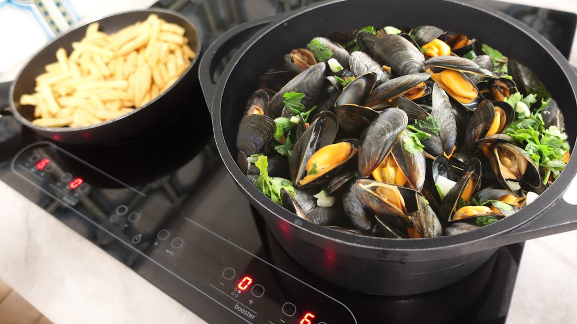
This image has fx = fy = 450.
The green herb leaf at pixel (271, 182) is at a depth of 36 cm.
In this image, the depth of the open mussel shell at pixel (312, 143) is roughly 37 cm.
The distance from the green herb leaf at pixel (271, 182) to the open mussel shell at pixel (312, 143) is 5 cm.
